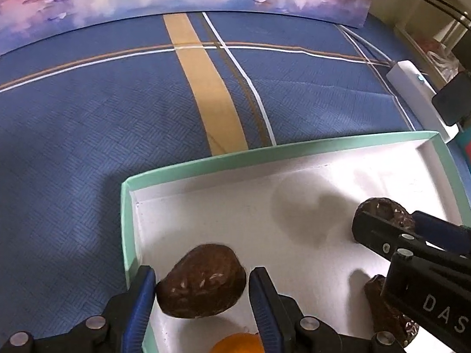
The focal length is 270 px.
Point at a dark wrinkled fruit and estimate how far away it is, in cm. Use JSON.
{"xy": [206, 283], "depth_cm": 10.8}
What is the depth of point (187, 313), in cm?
11.1
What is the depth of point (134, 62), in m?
0.190
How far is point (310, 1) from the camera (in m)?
0.235
